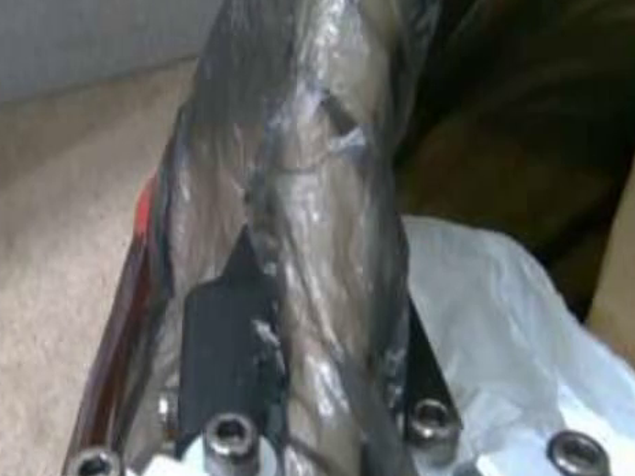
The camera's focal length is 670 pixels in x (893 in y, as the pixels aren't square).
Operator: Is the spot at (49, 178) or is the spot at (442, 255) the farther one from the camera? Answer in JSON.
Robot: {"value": "spot at (49, 178)"}
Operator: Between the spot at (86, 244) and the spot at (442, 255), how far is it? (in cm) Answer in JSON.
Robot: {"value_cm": 43.7}
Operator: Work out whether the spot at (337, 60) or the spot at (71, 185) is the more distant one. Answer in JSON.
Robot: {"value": "spot at (71, 185)"}
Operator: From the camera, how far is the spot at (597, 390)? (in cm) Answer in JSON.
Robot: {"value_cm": 19.3}
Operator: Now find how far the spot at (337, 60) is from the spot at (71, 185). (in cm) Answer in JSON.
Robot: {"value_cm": 53.9}
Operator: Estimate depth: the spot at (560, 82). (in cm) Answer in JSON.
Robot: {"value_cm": 24.2}
